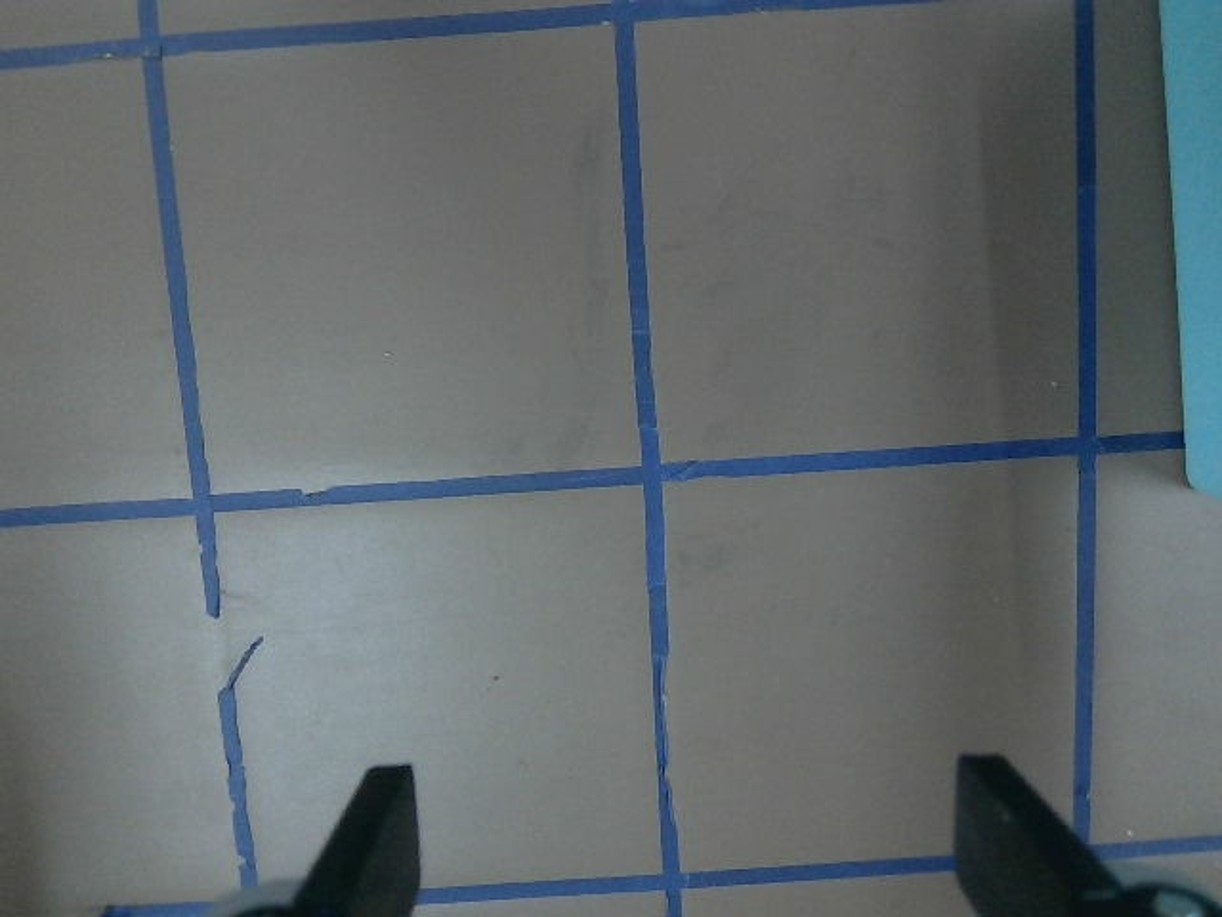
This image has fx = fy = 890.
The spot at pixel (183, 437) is 0.0 cm above the table.
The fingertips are 32.7 cm off the table.
